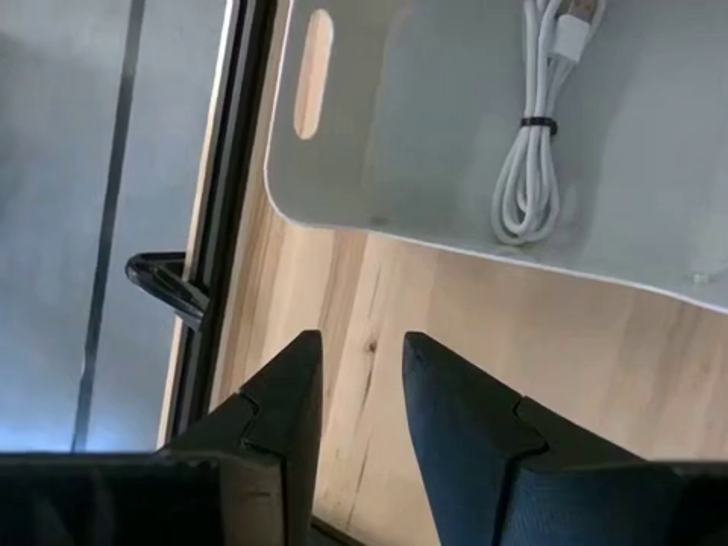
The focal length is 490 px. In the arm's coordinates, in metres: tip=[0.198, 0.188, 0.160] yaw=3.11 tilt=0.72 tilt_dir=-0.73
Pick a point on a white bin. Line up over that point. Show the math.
White bin: pixel (678, 144)
Spot straight below the gripper: (524, 339)
Gap right in the picture ≈ 0.067 m
Gap up in the picture ≈ 0.081 m
Picture right, in the arm's axes = (cos(yaw), sin(yaw)) = (cos(3.11), sin(3.11)) = (-1.000, 0.032)
Picture up, in the arm's axes = (-sin(yaw), cos(yaw)) = (-0.032, -1.000)
Move = gap right × picture right + gap up × picture up = 0.067 × (-1.000, 0.032) + 0.081 × (-0.032, -1.000) = (-0.070, -0.079) m
New position = tip + move = (0.198, 0.188) + (-0.070, -0.079) = (0.128, 0.109) m
Distance to move = √((-0.070)² + (-0.079)²) = 0.106 m
Lined up before the move (within 0.02 m)? 0.106 ≥ 0.02, so no
